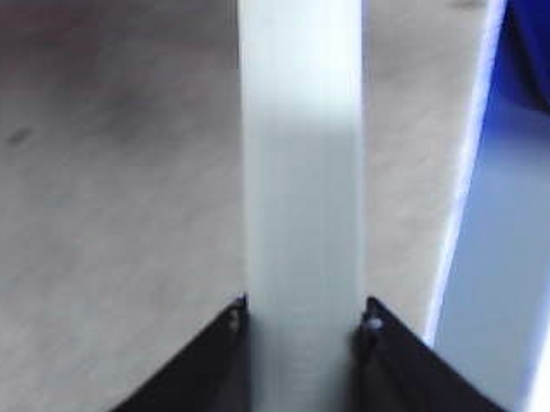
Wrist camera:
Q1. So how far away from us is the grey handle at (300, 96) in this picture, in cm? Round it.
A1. 11cm.

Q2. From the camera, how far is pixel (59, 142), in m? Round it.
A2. It's 0.28m away.

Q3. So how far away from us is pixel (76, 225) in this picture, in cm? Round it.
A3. It's about 29cm away.

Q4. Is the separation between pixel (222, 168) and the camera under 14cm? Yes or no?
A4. no

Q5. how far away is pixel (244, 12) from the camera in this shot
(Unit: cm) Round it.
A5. Pixel (244, 12) sits about 11cm away.

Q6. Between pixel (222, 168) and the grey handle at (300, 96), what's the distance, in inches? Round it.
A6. The distance is about 6in.

